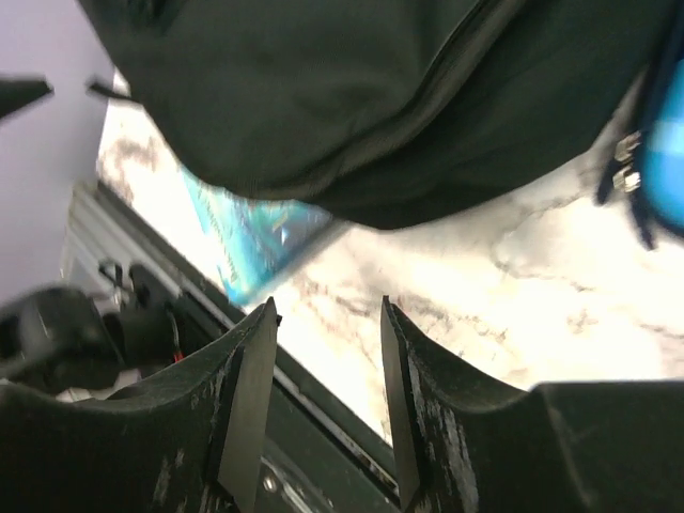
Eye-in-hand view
Q: Quick one: depth of the surface at 399,169?
1. 9.4 cm
2. 17.2 cm
A: 2. 17.2 cm
Q: What's the 3D distance the surface at 251,164 to the surface at 299,273?
1. 9.5 cm
2. 16.1 cm
A: 2. 16.1 cm
Q: How far apart, point to point, are the surface at 612,20 and the surface at 399,169?
1. 4.2 cm
2. 8.6 cm
A: 2. 8.6 cm
Q: depth of the surface at 74,276
1. 127.4 cm
2. 274.5 cm
3. 59.1 cm
A: 3. 59.1 cm
Q: the depth at the surface at 201,366?
1. 5.1 cm
2. 9.1 cm
A: 2. 9.1 cm
Q: Need depth of the surface at 299,273 from the camera.
1. 15.7 cm
2. 72.8 cm
3. 33.8 cm
A: 3. 33.8 cm
Q: Which one is more distant from the lens: the surface at 612,20 or the surface at 251,164?
1. the surface at 251,164
2. the surface at 612,20
A: 1. the surface at 251,164
Q: distance camera the surface at 345,102
1. 31.8 cm
2. 16.8 cm
3. 60.4 cm
4. 114.7 cm
A: 2. 16.8 cm
